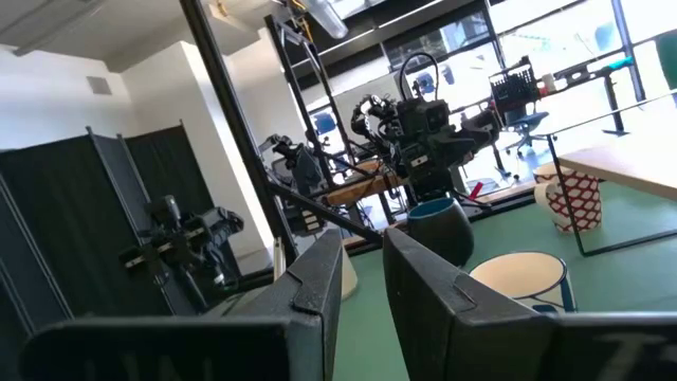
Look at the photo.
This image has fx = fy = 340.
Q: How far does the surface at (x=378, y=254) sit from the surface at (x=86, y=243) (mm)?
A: 1840mm
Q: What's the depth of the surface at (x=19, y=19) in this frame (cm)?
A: 215.0cm
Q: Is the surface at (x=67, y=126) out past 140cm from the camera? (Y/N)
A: Y
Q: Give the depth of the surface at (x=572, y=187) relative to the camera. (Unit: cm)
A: 46.4cm
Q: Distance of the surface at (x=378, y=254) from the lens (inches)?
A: 27.8in
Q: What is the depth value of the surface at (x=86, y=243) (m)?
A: 1.837m
